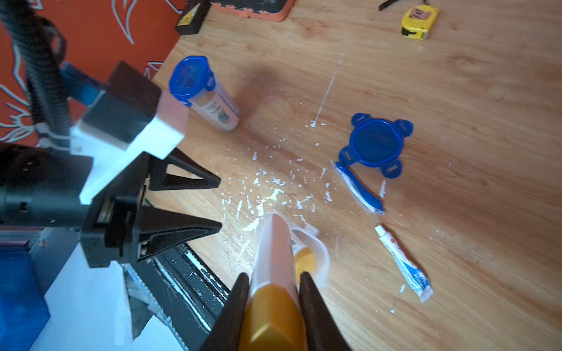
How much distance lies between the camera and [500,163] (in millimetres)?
292

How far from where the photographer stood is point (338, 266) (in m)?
0.323

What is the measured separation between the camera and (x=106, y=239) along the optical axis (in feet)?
0.501

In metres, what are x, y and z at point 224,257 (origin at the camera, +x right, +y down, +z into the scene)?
(-0.101, 0.161, 0.391)

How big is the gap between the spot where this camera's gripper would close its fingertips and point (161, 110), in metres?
0.123

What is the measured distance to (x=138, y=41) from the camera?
2.025ft

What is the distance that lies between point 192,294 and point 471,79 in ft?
2.061

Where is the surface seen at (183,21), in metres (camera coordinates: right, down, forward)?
(-0.293, -0.445, 0.627)

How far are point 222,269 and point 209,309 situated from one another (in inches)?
2.70

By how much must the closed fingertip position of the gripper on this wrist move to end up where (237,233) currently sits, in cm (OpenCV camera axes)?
(-7.5, 6.7, 30.1)

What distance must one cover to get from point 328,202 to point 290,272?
0.951ft

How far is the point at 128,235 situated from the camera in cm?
16.1

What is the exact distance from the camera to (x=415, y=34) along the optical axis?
0.380 meters

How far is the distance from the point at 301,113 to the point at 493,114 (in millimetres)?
312

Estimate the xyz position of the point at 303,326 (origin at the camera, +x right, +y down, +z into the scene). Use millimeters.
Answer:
(9, 46, 62)

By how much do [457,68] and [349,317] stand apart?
434 millimetres

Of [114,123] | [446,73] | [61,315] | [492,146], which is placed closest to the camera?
[114,123]

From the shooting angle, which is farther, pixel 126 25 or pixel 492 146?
pixel 126 25

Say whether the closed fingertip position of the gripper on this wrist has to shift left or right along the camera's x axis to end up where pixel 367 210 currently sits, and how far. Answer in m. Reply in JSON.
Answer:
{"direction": "right", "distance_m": 0.155}

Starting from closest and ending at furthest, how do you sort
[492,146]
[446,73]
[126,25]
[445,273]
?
[445,273], [492,146], [446,73], [126,25]

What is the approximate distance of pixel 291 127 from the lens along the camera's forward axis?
42.4 cm

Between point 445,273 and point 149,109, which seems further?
point 445,273

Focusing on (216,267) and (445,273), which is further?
(216,267)

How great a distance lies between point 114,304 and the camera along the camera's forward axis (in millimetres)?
439

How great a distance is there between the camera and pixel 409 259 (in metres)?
0.286

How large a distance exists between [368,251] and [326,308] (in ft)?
0.977

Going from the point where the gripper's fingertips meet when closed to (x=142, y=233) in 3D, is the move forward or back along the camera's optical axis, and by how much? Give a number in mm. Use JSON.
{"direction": "forward", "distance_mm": 66}
